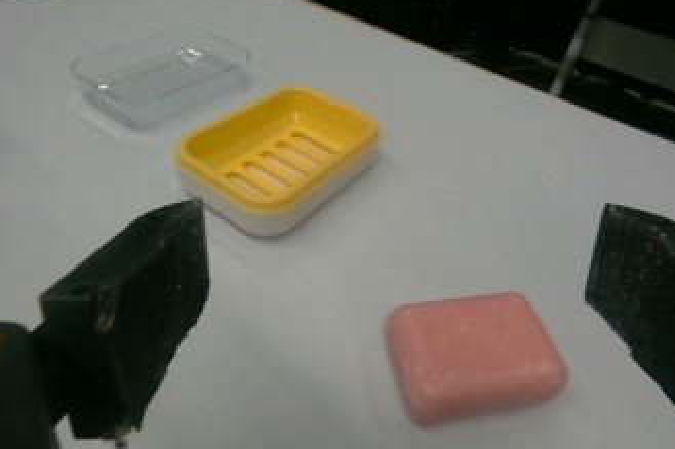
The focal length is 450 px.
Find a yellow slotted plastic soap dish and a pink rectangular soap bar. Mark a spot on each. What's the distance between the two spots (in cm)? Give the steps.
Yellow slotted plastic soap dish: pixel (273, 154), depth: about 33.0 cm
Pink rectangular soap bar: pixel (474, 357), depth: about 20.5 cm
Offset across the image: about 15.7 cm
Depth offset = 33.0 - 20.5 = 12.5 cm
Straight-line distance = sqrt(offset across the image^2 + depth offset^2) = sqrt(15.7^2 + 12.5^2) = 20.1 cm
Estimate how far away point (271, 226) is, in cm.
26.7
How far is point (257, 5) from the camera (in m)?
0.580
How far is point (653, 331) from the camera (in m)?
0.075
